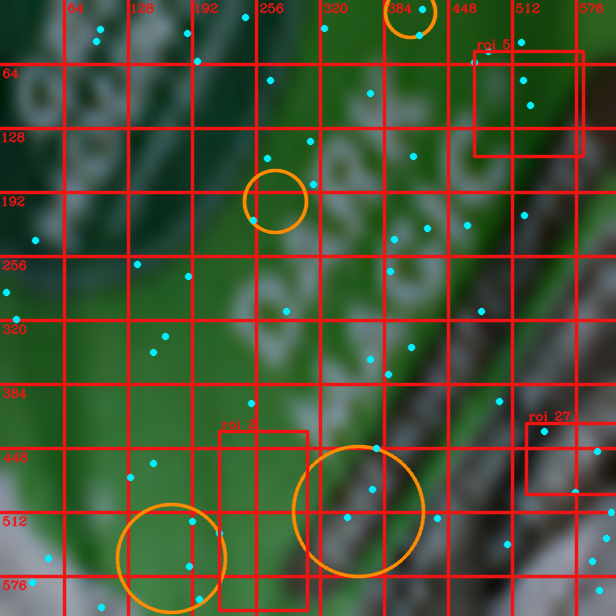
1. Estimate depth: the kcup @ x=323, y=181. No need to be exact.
9 cm.
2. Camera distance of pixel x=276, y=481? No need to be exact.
9 cm.
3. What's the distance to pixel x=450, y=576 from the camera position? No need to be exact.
10 cm.
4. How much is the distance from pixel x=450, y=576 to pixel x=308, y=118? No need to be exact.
4 cm.
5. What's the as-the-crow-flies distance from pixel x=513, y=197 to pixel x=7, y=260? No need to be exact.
4 cm.
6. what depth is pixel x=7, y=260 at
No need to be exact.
9 cm.
